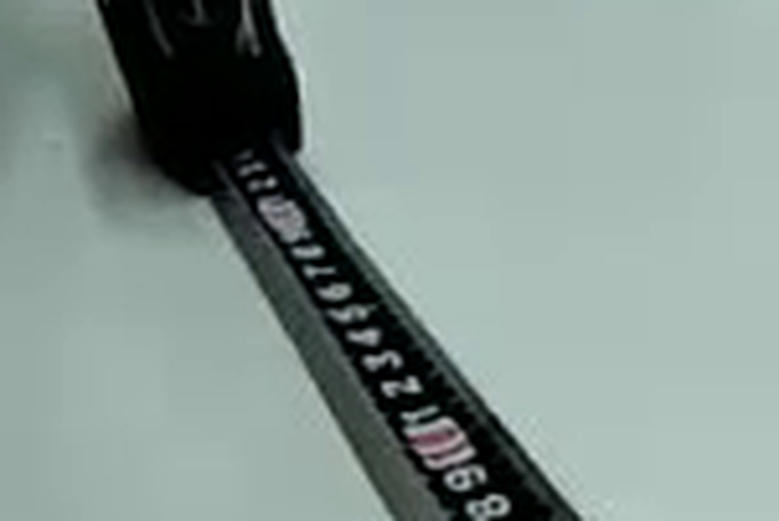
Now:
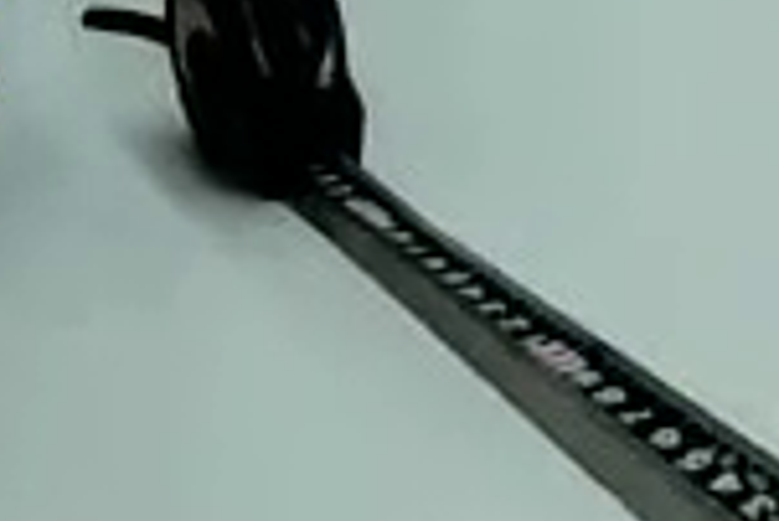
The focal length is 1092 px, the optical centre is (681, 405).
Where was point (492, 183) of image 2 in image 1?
[447, 159]
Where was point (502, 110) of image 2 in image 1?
[485, 60]
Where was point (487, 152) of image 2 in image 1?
[452, 116]
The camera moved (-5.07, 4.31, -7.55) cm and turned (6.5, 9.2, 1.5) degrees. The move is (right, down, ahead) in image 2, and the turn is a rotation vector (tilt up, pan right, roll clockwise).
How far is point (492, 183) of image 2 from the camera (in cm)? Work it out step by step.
In image 1: (447, 159)
Lens distortion: too large to triangulate
Depth ≈ 36.7 cm
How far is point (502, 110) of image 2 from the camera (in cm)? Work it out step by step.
In image 1: (485, 60)
Lens distortion: too large to triangulate
Depth ≈ 40.7 cm
